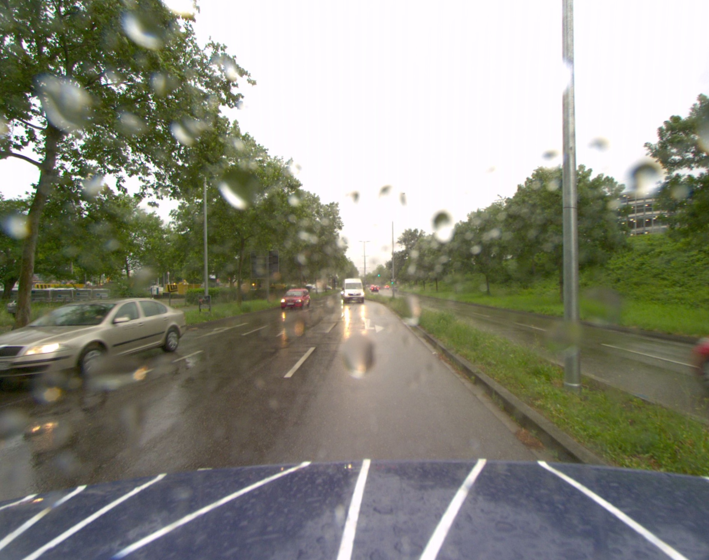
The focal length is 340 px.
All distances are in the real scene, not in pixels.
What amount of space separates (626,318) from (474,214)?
25.3m

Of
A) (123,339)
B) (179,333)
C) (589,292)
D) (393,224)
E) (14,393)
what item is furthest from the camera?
(393,224)

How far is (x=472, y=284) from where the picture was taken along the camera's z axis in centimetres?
5633

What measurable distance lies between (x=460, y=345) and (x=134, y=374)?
720cm

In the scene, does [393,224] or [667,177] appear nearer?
[667,177]

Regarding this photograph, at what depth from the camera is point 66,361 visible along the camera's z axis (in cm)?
600

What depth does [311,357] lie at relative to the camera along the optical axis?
826cm

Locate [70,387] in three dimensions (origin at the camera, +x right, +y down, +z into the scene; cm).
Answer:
(-508, 193, 628)

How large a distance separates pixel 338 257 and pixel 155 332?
5523cm

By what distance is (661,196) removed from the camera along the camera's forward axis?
11766 millimetres

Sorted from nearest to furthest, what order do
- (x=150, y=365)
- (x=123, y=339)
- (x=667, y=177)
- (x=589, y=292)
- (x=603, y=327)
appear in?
(x=123, y=339)
(x=150, y=365)
(x=667, y=177)
(x=603, y=327)
(x=589, y=292)

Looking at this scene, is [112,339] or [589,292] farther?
[589,292]

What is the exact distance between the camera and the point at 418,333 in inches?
421

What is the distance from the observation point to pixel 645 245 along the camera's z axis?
27.6 meters

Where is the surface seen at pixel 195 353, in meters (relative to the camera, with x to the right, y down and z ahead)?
(-4.33, 2.01, 9.45)

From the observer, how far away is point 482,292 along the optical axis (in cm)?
4685

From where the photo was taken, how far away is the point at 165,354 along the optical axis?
29.0 ft

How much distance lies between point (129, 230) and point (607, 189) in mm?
28012

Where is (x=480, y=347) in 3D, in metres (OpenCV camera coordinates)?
(2.70, 1.45, 7.15)

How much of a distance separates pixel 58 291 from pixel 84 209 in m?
22.7

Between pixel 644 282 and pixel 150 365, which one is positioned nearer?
pixel 150 365

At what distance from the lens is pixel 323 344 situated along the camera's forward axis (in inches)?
393

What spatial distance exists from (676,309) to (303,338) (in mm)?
18009
